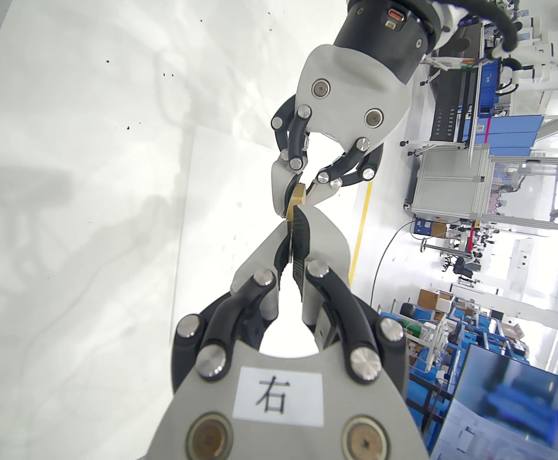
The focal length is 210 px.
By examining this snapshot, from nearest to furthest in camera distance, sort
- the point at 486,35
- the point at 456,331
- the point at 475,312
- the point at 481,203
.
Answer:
1. the point at 481,203
2. the point at 486,35
3. the point at 456,331
4. the point at 475,312

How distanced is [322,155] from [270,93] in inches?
6.24

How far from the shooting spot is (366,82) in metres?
0.130

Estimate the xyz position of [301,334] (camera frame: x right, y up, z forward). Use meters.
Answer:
(0.042, -0.254, 0.455)

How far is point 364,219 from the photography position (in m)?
2.163

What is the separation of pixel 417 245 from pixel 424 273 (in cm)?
123.9

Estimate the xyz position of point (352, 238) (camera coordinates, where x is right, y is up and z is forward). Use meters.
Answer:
(0.696, -0.173, 2.051)

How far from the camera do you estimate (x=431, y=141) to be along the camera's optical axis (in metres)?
2.310

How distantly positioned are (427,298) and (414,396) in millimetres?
3187

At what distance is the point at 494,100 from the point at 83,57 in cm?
310.3

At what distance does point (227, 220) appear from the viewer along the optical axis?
0.304 meters

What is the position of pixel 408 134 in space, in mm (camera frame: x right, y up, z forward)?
(1608, 1104, 2591)

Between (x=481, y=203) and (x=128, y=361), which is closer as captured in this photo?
(x=128, y=361)

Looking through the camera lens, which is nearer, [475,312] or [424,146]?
[424,146]

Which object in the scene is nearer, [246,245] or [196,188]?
[196,188]

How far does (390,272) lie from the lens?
2936mm

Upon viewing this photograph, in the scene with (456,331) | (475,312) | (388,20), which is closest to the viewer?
(388,20)

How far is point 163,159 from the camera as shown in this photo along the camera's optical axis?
0.239 m

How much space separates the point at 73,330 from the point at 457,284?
7.916 metres

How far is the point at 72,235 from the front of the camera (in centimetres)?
19.3

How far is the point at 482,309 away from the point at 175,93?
7.950 meters

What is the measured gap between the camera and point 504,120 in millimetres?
4443

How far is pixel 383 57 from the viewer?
12.3 cm
